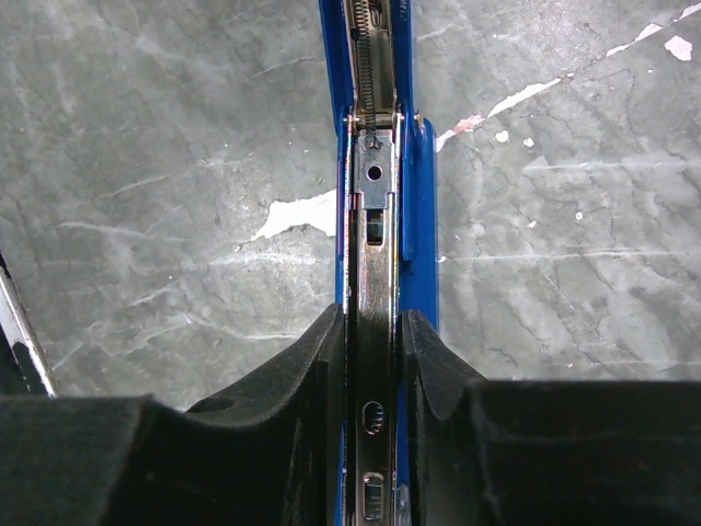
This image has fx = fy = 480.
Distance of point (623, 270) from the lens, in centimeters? 14.4cm
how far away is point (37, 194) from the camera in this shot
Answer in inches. 7.8in
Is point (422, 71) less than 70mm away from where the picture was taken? no
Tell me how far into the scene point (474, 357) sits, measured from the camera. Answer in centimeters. 15.6cm
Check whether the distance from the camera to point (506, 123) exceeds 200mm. no
